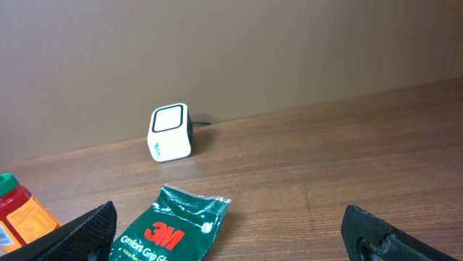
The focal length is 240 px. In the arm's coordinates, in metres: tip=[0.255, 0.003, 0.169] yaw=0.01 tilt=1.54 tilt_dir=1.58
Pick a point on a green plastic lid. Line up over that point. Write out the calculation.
Green plastic lid: at (11, 182)
Spot straight below the gripper: below the image
Error right in the image ≈ -0.235 m
Error up in the image ≈ 0.118 m
Image right, in the arm's axes = (cos(yaw), sin(yaw)) = (cos(0.01), sin(0.01)) = (1.000, 0.010)
Image up, in the arm's axes = (-sin(yaw), cos(yaw)) = (-0.010, 1.000)
Move = error right · image right + error up · image up = -0.235 · (1.000, 0.010) + 0.118 · (-0.010, 1.000) = (-0.236, 0.116) m
Target = tip + move = (0.255, 0.003) + (-0.236, 0.116) = (0.019, 0.119) m
Distance to move = √((-0.236)² + 0.116²) = 0.263 m
Lined up to begin with (within 0.02 m)? 0.263 ≥ 0.02, so no
